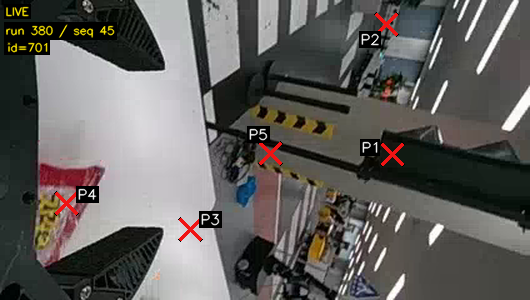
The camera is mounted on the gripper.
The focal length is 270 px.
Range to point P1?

150cm.

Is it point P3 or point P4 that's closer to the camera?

Point P4.

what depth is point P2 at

1283cm.

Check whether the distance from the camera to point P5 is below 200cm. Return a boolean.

False

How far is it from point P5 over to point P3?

211cm.

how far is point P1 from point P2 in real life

1378cm.

